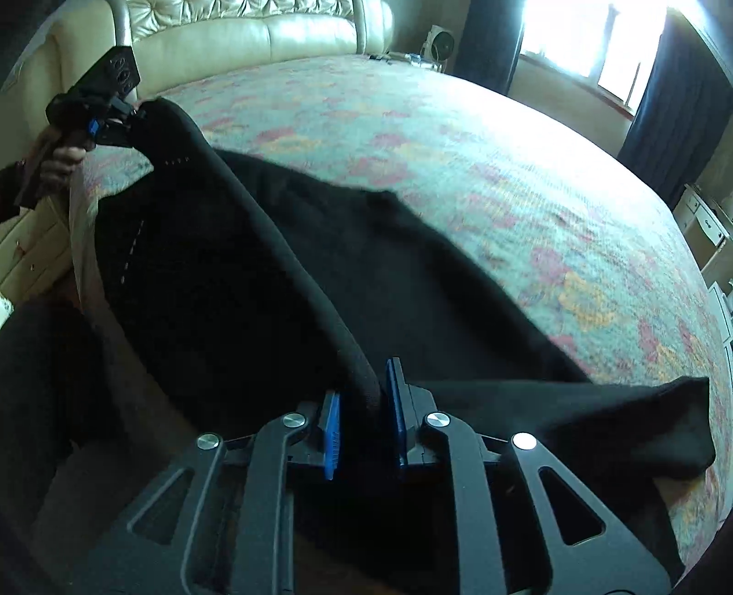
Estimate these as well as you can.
Input: The floral bedspread near (x=504, y=174) or the point at (x=372, y=339), which one's closer?
Output: point at (x=372, y=339)
Input: Say how far the point at (x=517, y=394) is from the floral bedspread near (x=504, y=174). [inches] Just the number.
Output: 14.1
Input: what is distance between the point at (x=589, y=190) and the point at (x=243, y=361)
[inches] Just the number.
Output: 26.5
Input: Can you tell me which is farther away, the point at (x=517, y=394) or the point at (x=278, y=449)?
Output: point at (x=517, y=394)
